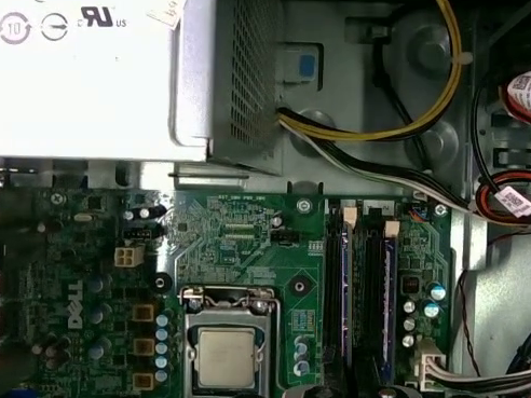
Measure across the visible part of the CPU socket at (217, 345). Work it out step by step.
Actual span ≈ 4.9 cm
Edges: (184, 347), (278, 343)
Apparent span = √((278 - 184)² + (347 - 343)²) = 94 px
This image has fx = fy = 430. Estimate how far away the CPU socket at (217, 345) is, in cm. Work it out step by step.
Depth = focal length × actual span / apparent span = 430 × 4.9 / 94 = 22.4 cm
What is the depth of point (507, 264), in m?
0.244
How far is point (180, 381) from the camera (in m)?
0.227
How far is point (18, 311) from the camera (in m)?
0.230
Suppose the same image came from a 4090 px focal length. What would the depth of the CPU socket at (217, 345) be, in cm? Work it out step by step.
Depth = focal length × actual span / apparent span = 4090 × 4.9 / 94 = 213.2 cm
